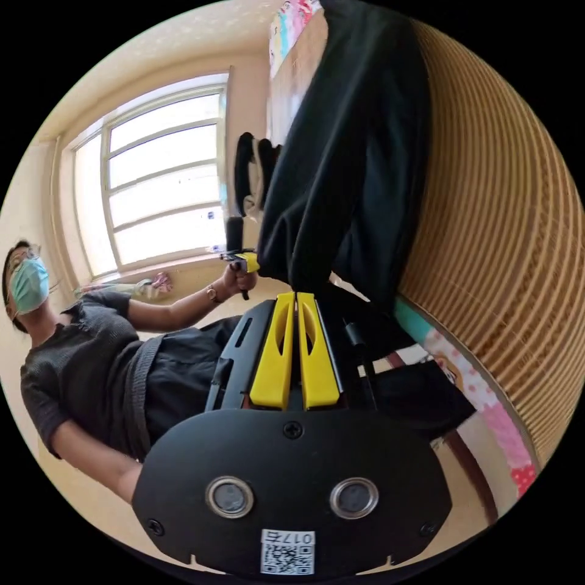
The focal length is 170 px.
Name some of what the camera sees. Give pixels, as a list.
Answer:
- black pants [347, 152]
- large window [158, 183]

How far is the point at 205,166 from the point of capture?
1134 mm

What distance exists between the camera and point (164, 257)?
4.677 ft

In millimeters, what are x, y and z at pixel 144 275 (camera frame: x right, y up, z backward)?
(-1440, 230, -1286)

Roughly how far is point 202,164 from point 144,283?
1195 millimetres

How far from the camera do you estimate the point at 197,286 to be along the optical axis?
156.3 cm

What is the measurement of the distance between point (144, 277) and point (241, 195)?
141.6 cm

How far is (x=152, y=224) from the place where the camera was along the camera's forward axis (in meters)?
1.247

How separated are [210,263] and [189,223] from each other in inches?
17.88

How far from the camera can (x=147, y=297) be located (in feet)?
4.181

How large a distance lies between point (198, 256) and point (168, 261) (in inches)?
13.36

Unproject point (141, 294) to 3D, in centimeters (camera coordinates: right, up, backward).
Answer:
(-142.5, 4.5, -123.2)

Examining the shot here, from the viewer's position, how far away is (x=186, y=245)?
1475mm

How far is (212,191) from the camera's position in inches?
50.57

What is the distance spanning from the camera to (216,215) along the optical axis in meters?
1.398
